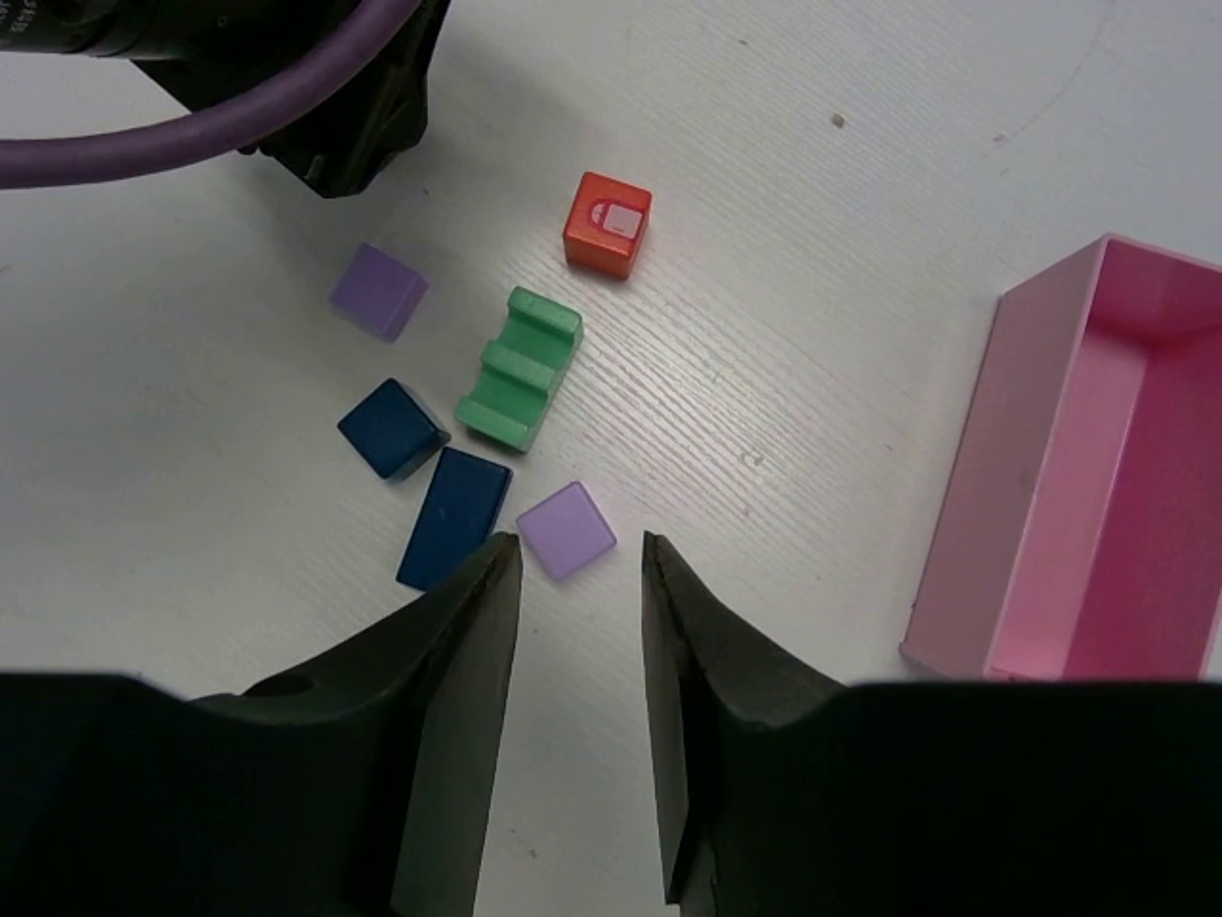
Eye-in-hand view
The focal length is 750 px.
Starting from the middle of the photo, should the arm slide left or right to touch the pink box at [1075, 562]?

right

To centre the pink box at [1075, 562] in a zoomed-in view, which direction should the view window pan, left or right?

right

With y growing downward, would a filter keeping objects whose y is greater than the y of the green stepped block at [527, 362] keep the purple block at [566, 530]?

yes

If you swept your eyes up from the bottom edge of the picture, which of the green stepped block at [527, 362] or the purple block at [566, 530] would you come to first?

the purple block

